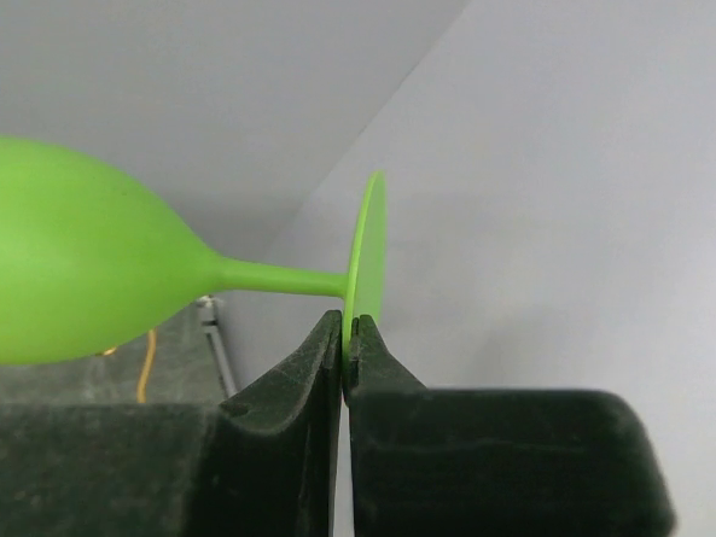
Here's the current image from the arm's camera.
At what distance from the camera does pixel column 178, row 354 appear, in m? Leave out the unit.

0.599

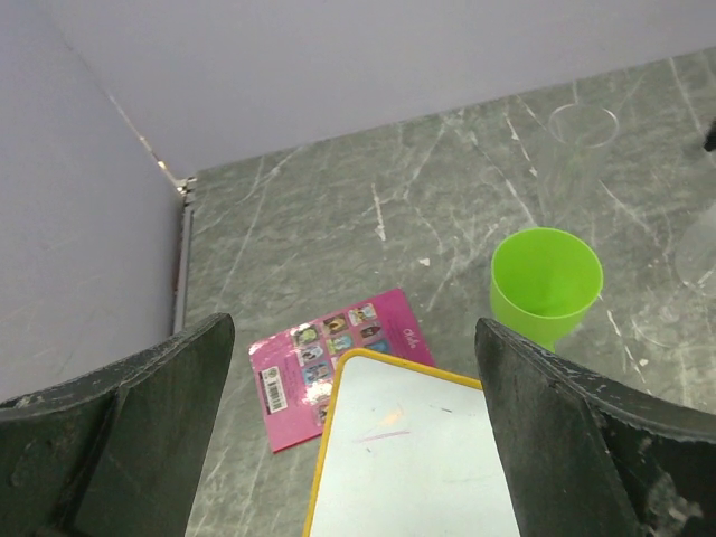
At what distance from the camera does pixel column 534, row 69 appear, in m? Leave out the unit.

0.663

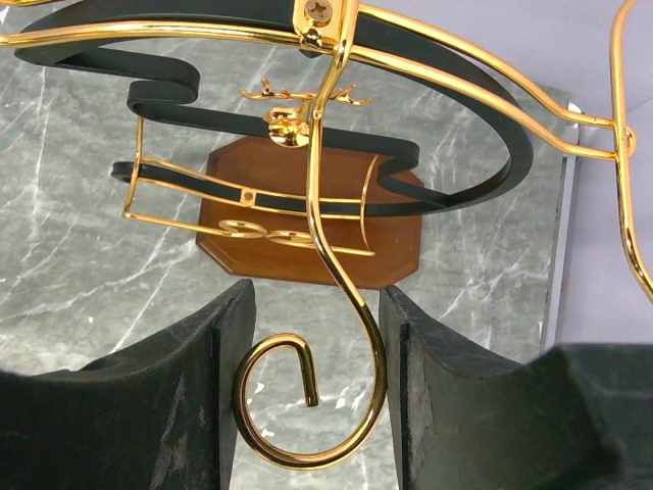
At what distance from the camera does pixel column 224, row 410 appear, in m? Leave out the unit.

0.105

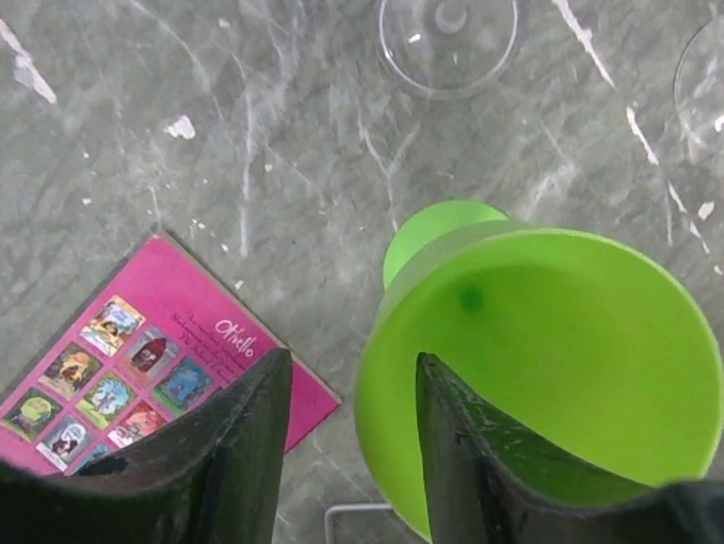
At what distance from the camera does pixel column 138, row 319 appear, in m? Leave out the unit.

0.295

